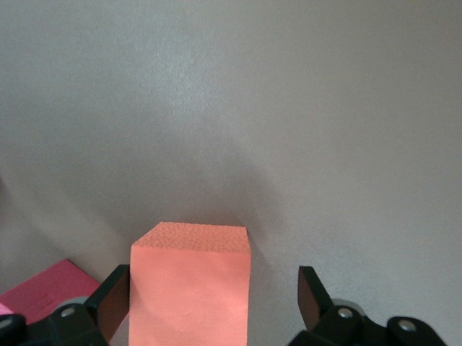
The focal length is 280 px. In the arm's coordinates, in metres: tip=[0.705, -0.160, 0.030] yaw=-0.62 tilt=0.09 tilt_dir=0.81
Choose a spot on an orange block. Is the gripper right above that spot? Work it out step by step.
Orange block: at (191, 285)
Going straight down, the gripper lands at: (215, 281)
Gap right in the image ~ -0.011 m
Gap up in the image ~ 0.008 m
Image right, in the arm's axes = (cos(yaw), sin(yaw)) = (cos(-0.62), sin(-0.62)) = (0.814, -0.581)
Image up, in the arm's axes = (-sin(yaw), cos(yaw)) = (0.581, 0.814)
Move = gap right * image right + gap up * image up = -0.011 * (0.814, -0.581) + 0.008 * (0.581, 0.814) = (-0.004, 0.013) m
Goal = tip + move = (0.705, -0.160) + (-0.004, 0.013) = (0.701, -0.147) m
Distance to move = sqrt((-0.004)**2 + 0.013**2) = 0.014 m
Lined up (within 0.02 m)? 0.014 < 0.02, so yes
